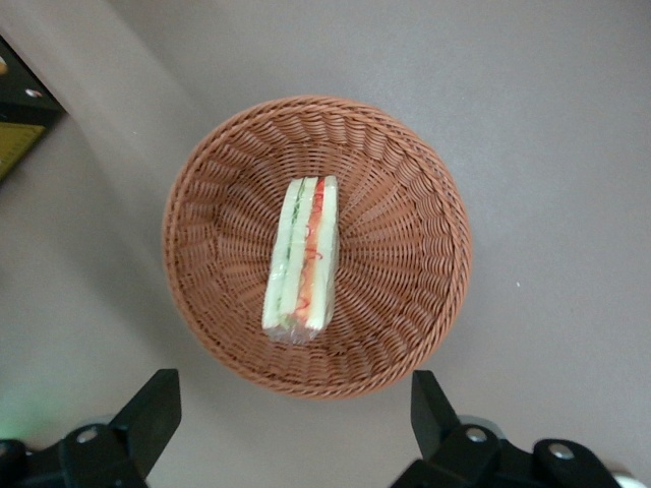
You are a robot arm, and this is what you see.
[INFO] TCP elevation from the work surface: 0.26 m
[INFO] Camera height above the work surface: 0.41 m
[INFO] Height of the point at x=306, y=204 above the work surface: 0.06 m
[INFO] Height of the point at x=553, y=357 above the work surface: 0.00 m
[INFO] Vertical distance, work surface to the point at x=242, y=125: 0.05 m
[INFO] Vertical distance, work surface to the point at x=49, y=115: 0.02 m
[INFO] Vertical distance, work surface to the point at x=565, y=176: 0.00 m
